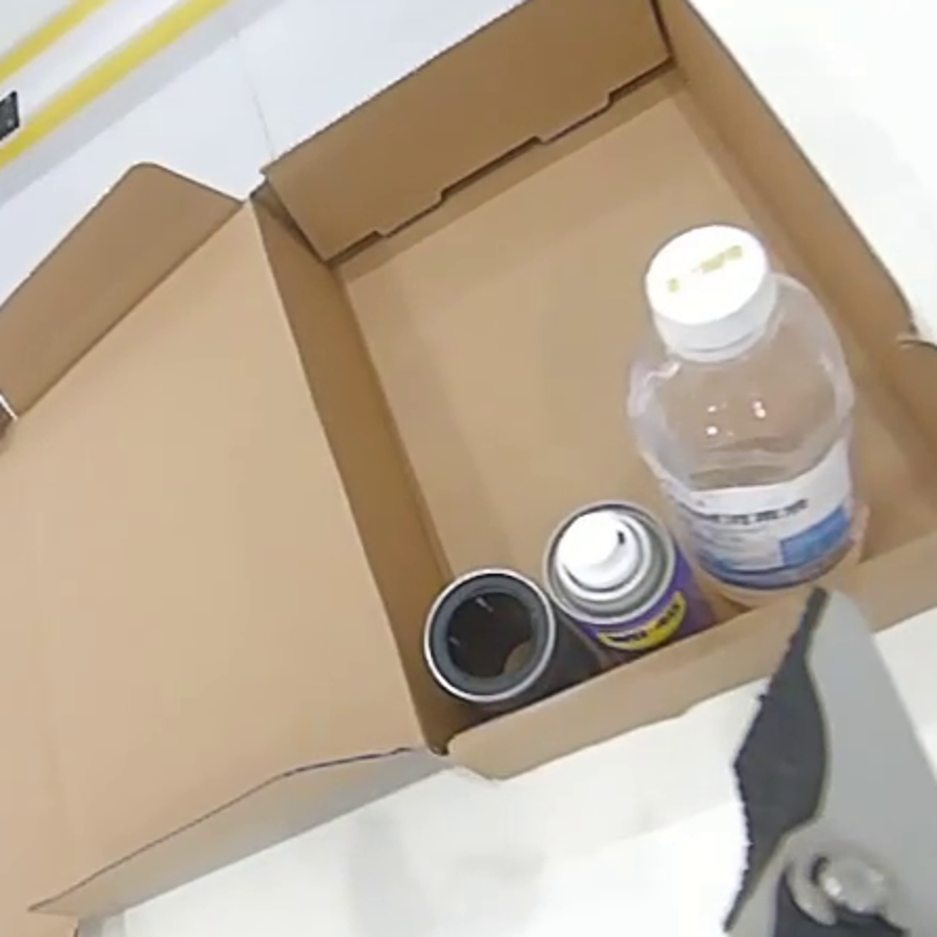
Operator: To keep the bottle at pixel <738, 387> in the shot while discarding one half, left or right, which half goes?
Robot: Left.
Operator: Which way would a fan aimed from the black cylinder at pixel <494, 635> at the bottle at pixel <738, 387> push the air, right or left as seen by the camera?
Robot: Right.
